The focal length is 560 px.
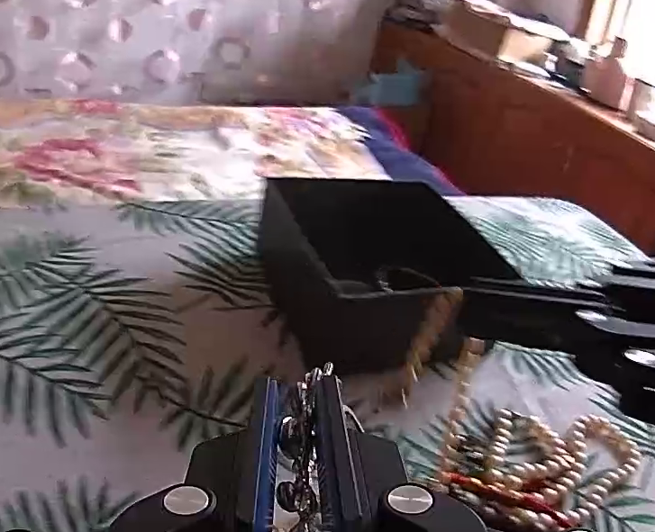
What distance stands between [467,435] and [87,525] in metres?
0.195

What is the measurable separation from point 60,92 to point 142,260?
1.882 metres

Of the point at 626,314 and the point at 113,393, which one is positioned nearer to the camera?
the point at 626,314

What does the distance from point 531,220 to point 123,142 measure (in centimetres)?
97.8

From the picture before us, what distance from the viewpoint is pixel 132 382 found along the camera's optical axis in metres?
0.265

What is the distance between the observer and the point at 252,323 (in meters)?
0.325

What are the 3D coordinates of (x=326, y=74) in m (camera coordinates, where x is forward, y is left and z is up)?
(2.316, -0.002, 0.834)

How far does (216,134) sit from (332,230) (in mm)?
1043

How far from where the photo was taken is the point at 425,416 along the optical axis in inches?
11.46

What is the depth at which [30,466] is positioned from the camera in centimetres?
20.7

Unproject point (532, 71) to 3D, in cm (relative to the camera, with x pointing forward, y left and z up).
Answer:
(176.6, -72.7, 67.5)

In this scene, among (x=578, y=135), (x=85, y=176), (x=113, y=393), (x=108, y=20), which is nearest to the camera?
(x=113, y=393)

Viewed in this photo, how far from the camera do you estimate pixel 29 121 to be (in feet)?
3.883

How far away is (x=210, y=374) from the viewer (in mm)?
282

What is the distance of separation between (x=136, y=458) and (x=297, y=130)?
51.85 inches

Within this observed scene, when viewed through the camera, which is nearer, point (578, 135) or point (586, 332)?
point (586, 332)

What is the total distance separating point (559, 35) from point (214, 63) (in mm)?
1364

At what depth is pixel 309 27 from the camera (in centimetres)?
215.6

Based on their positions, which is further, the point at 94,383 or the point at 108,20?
the point at 108,20

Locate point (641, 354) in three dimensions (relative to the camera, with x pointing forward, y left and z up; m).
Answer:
(0.148, -0.096, -0.027)

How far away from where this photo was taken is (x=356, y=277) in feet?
1.293

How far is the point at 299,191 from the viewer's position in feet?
1.205

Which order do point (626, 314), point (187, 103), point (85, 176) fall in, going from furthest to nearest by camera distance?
point (187, 103)
point (85, 176)
point (626, 314)
